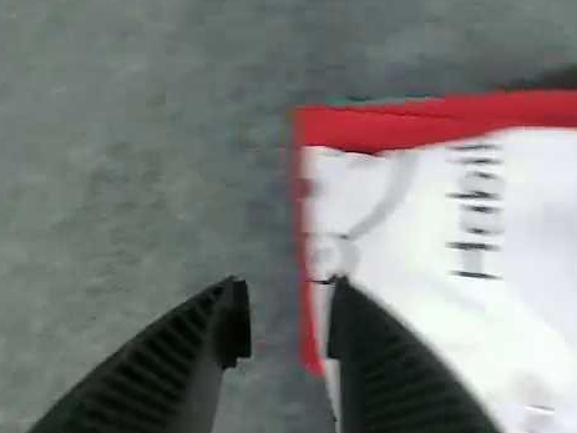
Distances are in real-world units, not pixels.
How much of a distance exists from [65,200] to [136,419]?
285 mm

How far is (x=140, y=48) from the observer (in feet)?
1.154

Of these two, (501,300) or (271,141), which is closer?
(501,300)

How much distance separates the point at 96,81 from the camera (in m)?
0.352

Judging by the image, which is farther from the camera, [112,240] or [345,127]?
[112,240]

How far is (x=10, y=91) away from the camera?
0.357 metres

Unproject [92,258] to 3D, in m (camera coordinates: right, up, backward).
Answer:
(-0.117, -0.025, -0.339)

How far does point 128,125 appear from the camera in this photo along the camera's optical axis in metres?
0.347

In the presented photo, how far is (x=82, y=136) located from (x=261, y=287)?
146 millimetres

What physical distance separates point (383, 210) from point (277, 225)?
80 mm

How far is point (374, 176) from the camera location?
10.87 inches

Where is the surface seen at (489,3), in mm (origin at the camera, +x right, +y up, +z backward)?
(118, 126, -333)

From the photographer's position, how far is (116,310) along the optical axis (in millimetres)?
334

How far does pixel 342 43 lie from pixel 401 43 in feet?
0.116

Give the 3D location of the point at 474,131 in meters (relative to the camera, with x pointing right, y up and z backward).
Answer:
(0.092, 0.042, -0.281)

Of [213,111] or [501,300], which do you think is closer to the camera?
[501,300]

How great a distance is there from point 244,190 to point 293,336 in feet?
0.292

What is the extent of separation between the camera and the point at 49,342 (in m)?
0.335

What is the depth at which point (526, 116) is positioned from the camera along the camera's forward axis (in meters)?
0.283

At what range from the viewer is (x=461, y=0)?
13.19 inches
